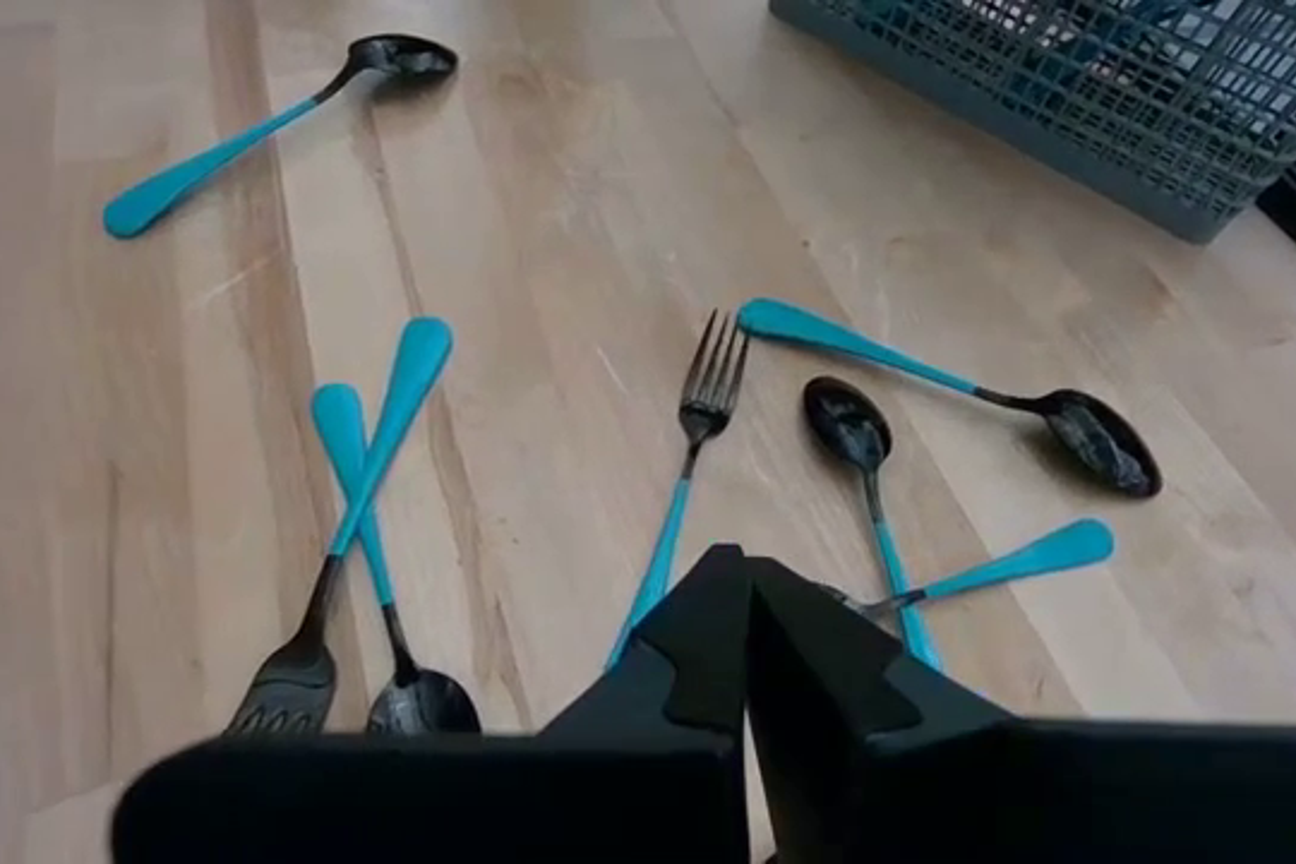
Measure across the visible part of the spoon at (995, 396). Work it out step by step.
Real size: about 18.5 cm
Endpoints: (767, 298), (1157, 466)
Size in pixels = sqrt((1157 - 767)^2 + (466 - 298)^2) = 425 px
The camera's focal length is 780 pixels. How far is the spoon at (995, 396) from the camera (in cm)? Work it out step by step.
Distance from the camera = focal length * real size / size in pixels = 780 * 18.5 / 425 = 34.0 cm
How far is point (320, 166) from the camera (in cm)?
37.0
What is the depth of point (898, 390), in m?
0.347
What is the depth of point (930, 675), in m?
0.066
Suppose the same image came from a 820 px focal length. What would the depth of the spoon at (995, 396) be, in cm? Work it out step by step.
Distance from the camera = focal length * real size / size in pixels = 820 * 18.5 / 425 = 35.7 cm
